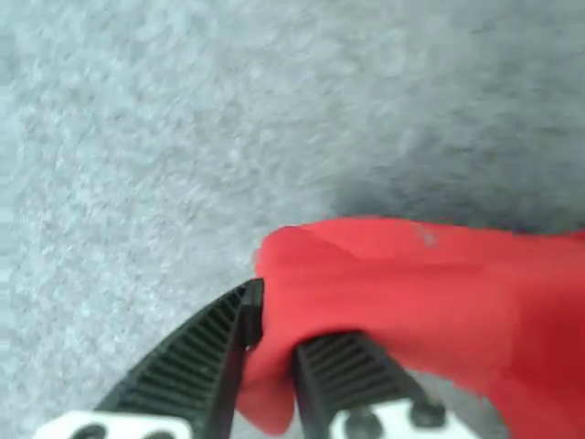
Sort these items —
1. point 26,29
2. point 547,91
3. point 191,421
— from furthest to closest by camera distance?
point 26,29 > point 547,91 > point 191,421

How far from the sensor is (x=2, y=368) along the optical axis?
9.56 inches

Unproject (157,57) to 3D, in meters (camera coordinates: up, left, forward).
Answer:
(0.088, 0.072, 0.223)

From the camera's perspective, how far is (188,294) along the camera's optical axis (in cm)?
23.0

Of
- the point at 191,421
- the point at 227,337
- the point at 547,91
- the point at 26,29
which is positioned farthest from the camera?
the point at 26,29

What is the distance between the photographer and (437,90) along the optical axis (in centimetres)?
21.0

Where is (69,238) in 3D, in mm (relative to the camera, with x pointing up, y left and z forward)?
(-10, 126, 234)

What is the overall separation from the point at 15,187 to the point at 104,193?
0.05m

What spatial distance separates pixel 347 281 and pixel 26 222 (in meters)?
0.20

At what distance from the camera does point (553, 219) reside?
8.22 inches

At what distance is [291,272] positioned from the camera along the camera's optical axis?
0.13 m

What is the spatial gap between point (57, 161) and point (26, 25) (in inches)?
3.05

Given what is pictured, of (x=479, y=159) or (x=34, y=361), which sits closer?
(x=479, y=159)

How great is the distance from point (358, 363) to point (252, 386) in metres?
0.04

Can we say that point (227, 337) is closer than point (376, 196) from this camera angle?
Yes

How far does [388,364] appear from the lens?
0.09 meters

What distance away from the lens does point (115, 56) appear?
22.5 centimetres

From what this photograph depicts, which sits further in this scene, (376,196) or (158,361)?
(376,196)

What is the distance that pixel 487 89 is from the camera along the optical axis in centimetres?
20.8

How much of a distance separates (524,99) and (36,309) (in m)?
0.29

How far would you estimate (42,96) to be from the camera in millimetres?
230

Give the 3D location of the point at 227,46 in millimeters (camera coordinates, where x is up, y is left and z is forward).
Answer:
(92, 34, 219)

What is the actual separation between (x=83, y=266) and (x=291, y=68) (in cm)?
15.9
